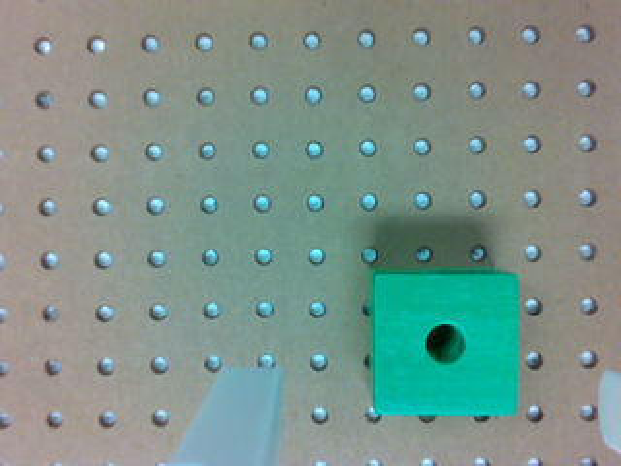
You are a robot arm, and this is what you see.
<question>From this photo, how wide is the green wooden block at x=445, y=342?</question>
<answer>0.058 meters</answer>
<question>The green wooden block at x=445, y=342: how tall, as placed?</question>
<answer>0.032 meters</answer>
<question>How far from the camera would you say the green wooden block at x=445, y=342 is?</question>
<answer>0.261 meters</answer>
